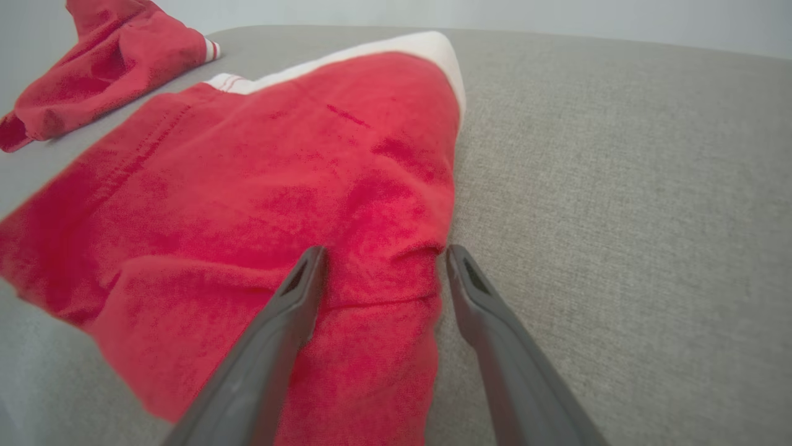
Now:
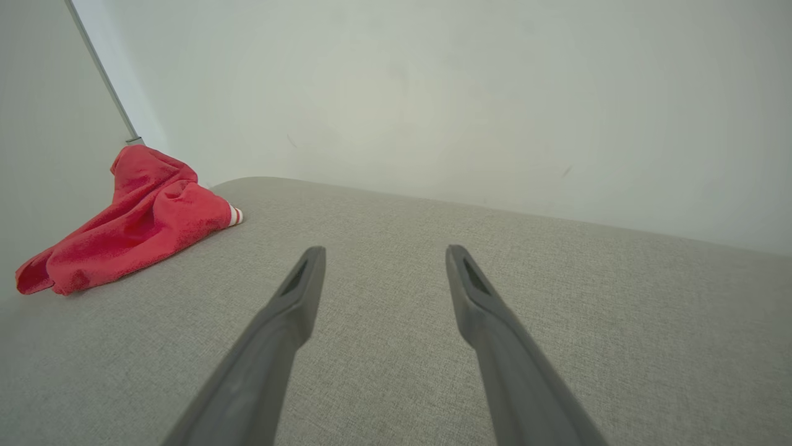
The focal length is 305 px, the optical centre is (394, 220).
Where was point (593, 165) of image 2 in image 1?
out of view
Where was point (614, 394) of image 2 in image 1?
[665, 169]
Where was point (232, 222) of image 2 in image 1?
[209, 56]
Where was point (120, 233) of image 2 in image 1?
[87, 73]
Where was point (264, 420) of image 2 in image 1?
on the gripper
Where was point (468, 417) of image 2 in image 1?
[481, 195]
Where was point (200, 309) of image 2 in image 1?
hidden
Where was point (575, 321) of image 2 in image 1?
[618, 109]
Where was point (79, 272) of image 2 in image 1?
[50, 113]
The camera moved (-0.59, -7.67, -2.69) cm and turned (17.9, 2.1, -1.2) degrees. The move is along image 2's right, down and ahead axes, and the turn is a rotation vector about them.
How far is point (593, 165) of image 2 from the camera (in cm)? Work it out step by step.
Match in image 1: out of view, so can't triangulate
Depth by eye ~ 42.7 cm
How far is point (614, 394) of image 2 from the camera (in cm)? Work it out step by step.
Match in image 1: (665, 169)
Lens distortion: too large to triangulate
Depth by eye ~ 16.8 cm
